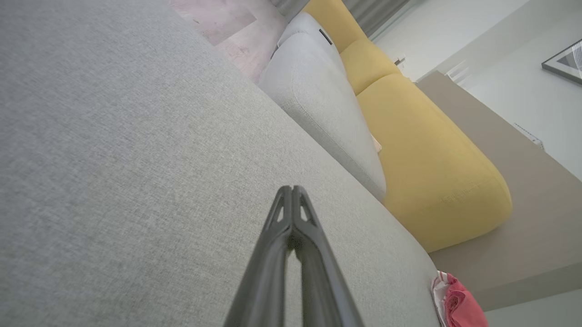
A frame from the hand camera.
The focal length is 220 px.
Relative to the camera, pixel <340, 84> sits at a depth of 1084 mm.
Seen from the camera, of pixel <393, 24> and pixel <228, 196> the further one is pixel <393, 24>.
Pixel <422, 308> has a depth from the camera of 379 mm.
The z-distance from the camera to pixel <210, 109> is 241 mm.
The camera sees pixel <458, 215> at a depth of 759 mm.
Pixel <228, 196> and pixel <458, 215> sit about 860 mm from each other.
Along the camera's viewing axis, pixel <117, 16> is 220 mm out.
